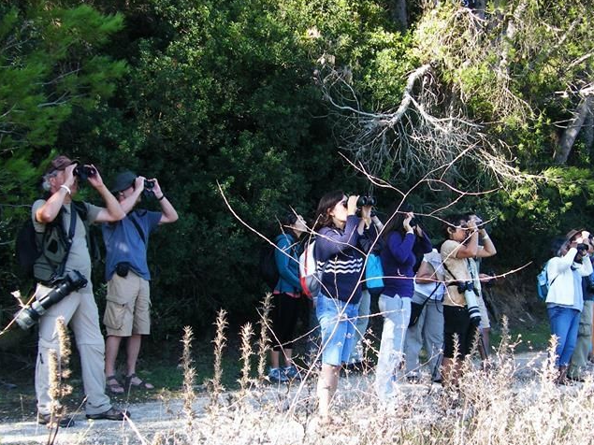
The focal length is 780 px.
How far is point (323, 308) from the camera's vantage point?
236 inches

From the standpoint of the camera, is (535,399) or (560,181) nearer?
(535,399)

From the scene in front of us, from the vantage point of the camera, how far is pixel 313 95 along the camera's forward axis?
11.1 metres

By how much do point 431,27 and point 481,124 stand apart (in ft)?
5.79

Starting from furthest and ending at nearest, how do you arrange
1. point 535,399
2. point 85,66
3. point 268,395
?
point 85,66 → point 268,395 → point 535,399

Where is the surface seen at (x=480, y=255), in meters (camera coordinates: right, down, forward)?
(1.99, 0.36, 8.41)

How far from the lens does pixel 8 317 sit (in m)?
8.32

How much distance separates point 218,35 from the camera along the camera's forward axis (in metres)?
10.4

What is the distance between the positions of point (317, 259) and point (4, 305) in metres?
4.26

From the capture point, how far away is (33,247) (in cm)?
587

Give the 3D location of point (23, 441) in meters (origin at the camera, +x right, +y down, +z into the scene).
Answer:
(-1.82, 1.46, 5.36)

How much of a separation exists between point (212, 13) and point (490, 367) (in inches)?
270

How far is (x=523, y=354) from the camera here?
1154 cm

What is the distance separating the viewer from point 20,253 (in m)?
5.89

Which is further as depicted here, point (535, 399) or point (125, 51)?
point (125, 51)

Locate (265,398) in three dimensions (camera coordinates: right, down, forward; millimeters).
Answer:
(-219, 1225, 5479)

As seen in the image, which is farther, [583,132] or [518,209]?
[583,132]

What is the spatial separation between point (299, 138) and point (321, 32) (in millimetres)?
1590

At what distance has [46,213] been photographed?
5701mm

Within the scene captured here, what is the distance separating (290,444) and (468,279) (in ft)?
13.9

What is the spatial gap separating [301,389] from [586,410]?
5.38 ft

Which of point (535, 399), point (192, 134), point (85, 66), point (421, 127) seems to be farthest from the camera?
point (421, 127)

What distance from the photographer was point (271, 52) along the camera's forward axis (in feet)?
34.5
